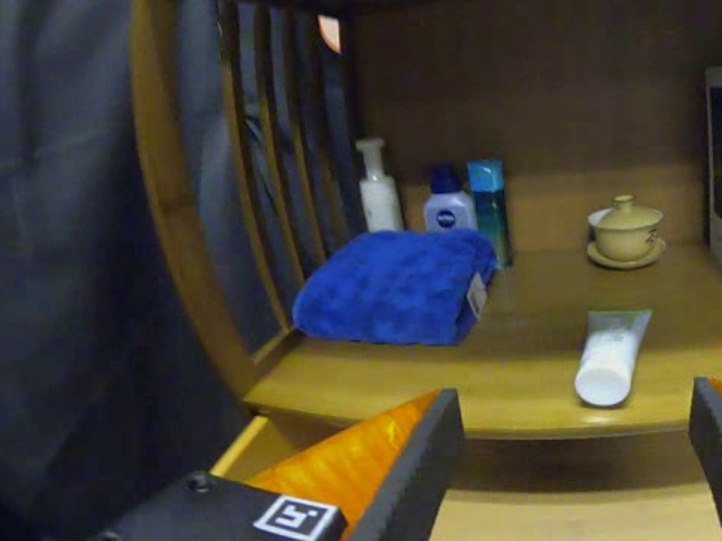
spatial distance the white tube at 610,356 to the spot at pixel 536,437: 8.0 cm
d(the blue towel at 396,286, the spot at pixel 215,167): 54.4 cm
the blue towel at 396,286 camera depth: 43.9 cm
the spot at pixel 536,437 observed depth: 28.9 cm
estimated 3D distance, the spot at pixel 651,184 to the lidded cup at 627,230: 11.8 cm
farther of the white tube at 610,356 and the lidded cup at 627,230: the lidded cup
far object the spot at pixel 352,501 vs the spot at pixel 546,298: the spot at pixel 546,298
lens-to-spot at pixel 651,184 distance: 50.0 cm
